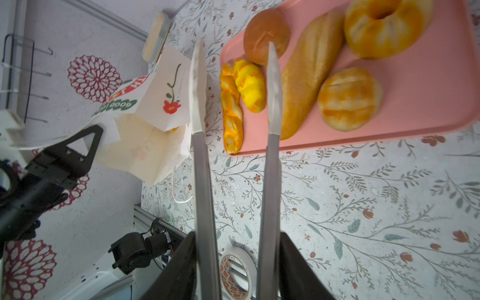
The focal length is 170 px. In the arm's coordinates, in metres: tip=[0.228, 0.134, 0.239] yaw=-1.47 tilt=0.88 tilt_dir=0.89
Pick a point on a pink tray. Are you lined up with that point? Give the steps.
Pink tray: at (428, 85)
Going straight down, the gripper lands at: (236, 241)
Offset right in the image ≈ 0.116 m
Offset up in the image ≈ 0.130 m
Image right, in the arm's axes = (cos(yaw), sin(yaw)) = (cos(-1.47), sin(-1.47)) = (0.101, -0.995)
Image up, in the arm's axes = (-sin(yaw), cos(yaw)) = (0.995, 0.101)
Move = offset right × image right + offset up × image up = 0.116 × (0.101, -0.995) + 0.130 × (0.995, 0.101) = (0.141, -0.102) m
Goal = tip + move = (0.228, 0.134) + (0.141, -0.102) = (0.369, 0.032) m
Length of the move = √(0.141² + (-0.102)²) = 0.174 m
Lined up (within 0.02 m)? 0.174 ≥ 0.02, so no
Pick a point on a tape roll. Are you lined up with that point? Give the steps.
Tape roll: at (228, 262)
Going straight down, the gripper lands at: (236, 241)
Offset right in the image ≈ -0.224 m
Offset up in the image ≈ -0.171 m
Image right, in the arm's axes = (cos(yaw), sin(yaw)) = (cos(-1.47), sin(-1.47)) = (0.101, -0.995)
Image up, in the arm's axes = (-sin(yaw), cos(yaw)) = (0.995, 0.101)
Move = offset right × image right + offset up × image up = -0.224 × (0.101, -0.995) + (-0.171) × (0.995, 0.101) = (-0.193, 0.206) m
Goal = tip + move = (0.228, 0.134) + (-0.193, 0.206) = (0.035, 0.340) m
Length of the move = √((-0.193)² + 0.206²) = 0.282 m
Lined up (within 0.02 m)? 0.282 ≥ 0.02, so no
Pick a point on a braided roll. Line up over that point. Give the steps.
Braided roll: at (231, 117)
Going straight down, the gripper lands at: (236, 241)
Offset right in the image ≈ -0.184 m
Offset up in the image ≈ 0.140 m
Image right, in the arm's axes = (cos(yaw), sin(yaw)) = (cos(-1.47), sin(-1.47)) = (0.101, -0.995)
Image up, in the arm's axes = (-sin(yaw), cos(yaw)) = (0.995, 0.101)
Move = offset right × image right + offset up × image up = -0.184 × (0.101, -0.995) + 0.140 × (0.995, 0.101) = (0.121, 0.197) m
Goal = tip + move = (0.228, 0.134) + (0.121, 0.197) = (0.349, 0.331) m
Length of the move = √(0.121² + 0.197²) = 0.231 m
Lined up before the move (within 0.02 m)? 0.231 ≥ 0.02, so no
